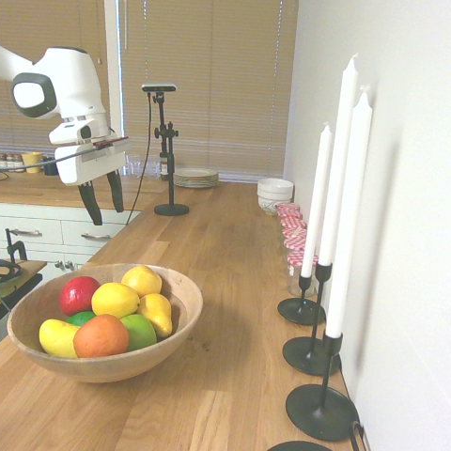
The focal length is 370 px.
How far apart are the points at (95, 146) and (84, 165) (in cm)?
5.5
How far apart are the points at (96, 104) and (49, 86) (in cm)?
8.8
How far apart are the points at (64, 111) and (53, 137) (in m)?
0.066
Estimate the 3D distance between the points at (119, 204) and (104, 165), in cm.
10.5
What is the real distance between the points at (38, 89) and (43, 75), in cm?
2.9
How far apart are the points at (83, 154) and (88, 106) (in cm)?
9.4
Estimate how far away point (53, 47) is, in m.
0.689
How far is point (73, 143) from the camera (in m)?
0.696
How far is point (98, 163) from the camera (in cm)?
76.4
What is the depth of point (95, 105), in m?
0.729
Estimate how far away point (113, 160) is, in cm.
81.8
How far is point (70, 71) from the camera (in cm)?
69.2
